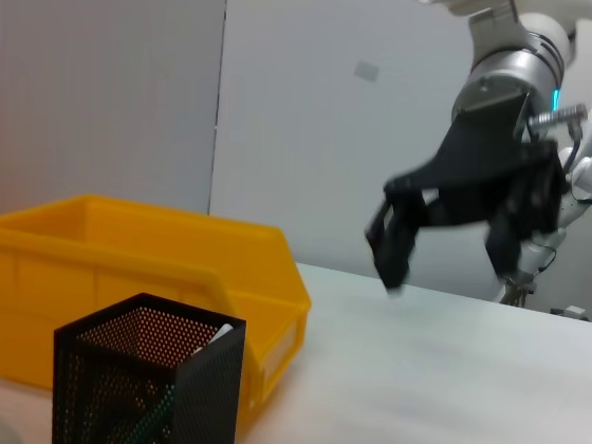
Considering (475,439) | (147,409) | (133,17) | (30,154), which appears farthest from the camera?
(133,17)

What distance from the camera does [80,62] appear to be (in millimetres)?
600

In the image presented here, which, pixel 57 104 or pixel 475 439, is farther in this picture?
pixel 57 104

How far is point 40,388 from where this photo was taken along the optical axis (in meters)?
0.48

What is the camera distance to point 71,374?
1.057 ft

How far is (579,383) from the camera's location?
594 mm

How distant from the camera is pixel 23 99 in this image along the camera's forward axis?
53.9cm

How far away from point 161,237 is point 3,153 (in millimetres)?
141

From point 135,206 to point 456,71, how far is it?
0.45 metres

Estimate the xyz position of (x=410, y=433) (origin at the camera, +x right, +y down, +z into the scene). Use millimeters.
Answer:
(85, 157, 475)

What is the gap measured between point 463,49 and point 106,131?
0.44m

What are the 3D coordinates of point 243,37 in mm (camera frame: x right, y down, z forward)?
(-69, -246, 865)

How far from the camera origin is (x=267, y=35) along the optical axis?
2.809ft

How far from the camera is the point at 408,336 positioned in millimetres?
661

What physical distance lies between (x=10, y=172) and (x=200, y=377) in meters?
0.31

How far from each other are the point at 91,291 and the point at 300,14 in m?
0.53

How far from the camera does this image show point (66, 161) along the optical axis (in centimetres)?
60.4

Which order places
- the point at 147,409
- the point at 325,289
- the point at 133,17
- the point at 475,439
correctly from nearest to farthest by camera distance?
the point at 147,409 → the point at 475,439 → the point at 133,17 → the point at 325,289

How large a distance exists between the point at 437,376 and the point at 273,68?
0.48 meters

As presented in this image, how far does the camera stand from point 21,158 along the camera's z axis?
21.62 inches

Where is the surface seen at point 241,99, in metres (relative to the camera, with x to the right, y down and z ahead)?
(-0.074, -0.167, 0.884)

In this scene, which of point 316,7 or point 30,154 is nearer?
point 30,154

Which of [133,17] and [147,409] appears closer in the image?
[147,409]
